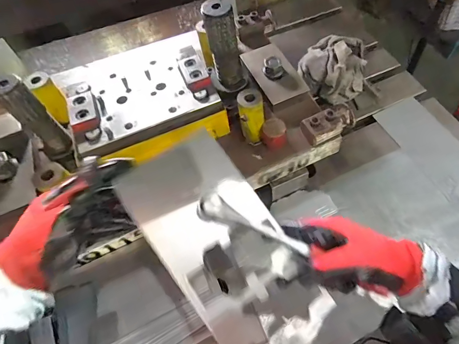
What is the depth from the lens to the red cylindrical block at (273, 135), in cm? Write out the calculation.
Edge pixels: (273, 116), (273, 149)
Real span across the view ≈ 5.7 cm
Span in the image = 149 - 116 = 33 px
Focal length ≈ 340 px
Distance = focal length × real span / span in the image = 340 × 5.7 / 33 = 58.7 cm
